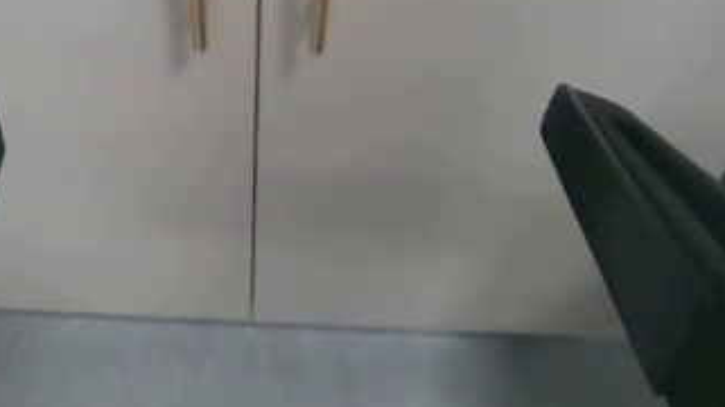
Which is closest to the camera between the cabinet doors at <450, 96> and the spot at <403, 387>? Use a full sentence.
Of the two, the cabinet doors at <450, 96> and the spot at <403, 387>, the one nearest the camera is the cabinet doors at <450, 96>.
